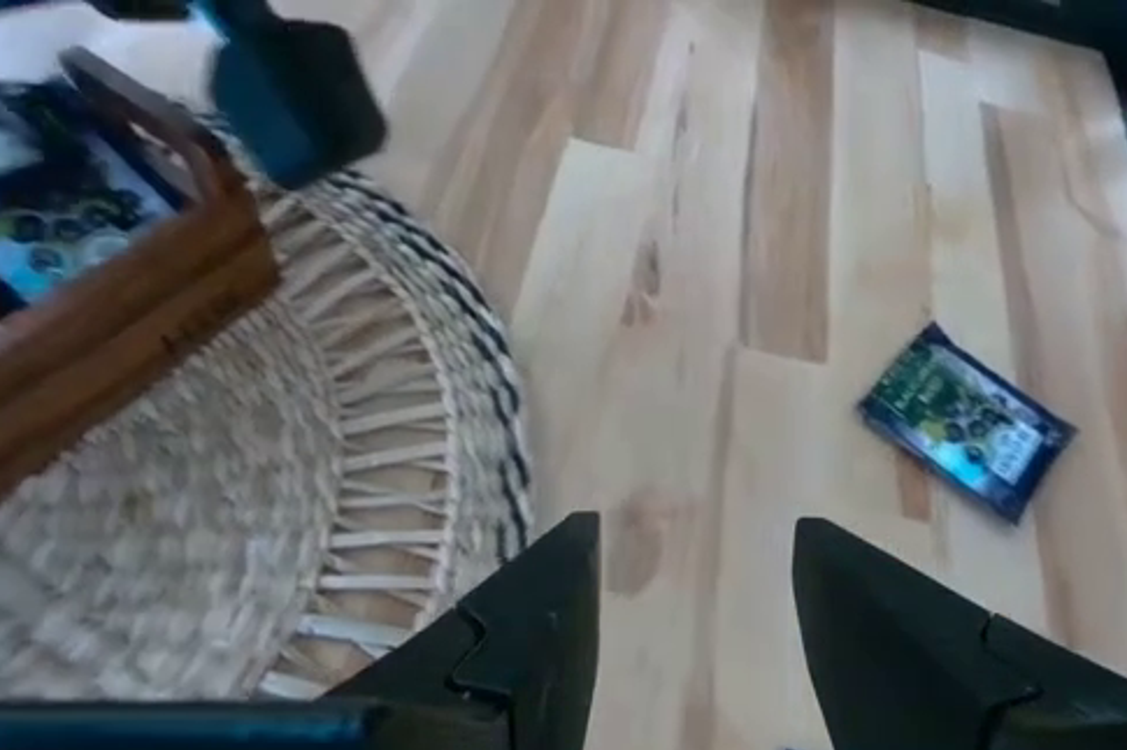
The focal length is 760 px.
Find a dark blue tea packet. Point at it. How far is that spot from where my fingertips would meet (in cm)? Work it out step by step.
Where the fingertips would meet: at (714, 554), depth ≈ 11.0 cm
Dark blue tea packet: at (942, 405), depth ≈ 30.7 cm
Ahead = object depth - fingertip depth = 30.7 - 11.0 = 19.7 cm
Right of the fingertips ≈ 11.2 cm
Down from the fingertips ≈ -2.6 cm
Total distance = sqrt(ahead^2 + right^2 + down^2) = sqrt(19.7^2 + 11.2^2 + (-2.6)^2) = 22.8 cm
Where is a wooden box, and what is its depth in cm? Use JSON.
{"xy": [52, 368], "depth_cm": 22.5}
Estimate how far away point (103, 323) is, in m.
0.233
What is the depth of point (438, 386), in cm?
27.8
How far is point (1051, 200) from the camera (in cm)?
39.7
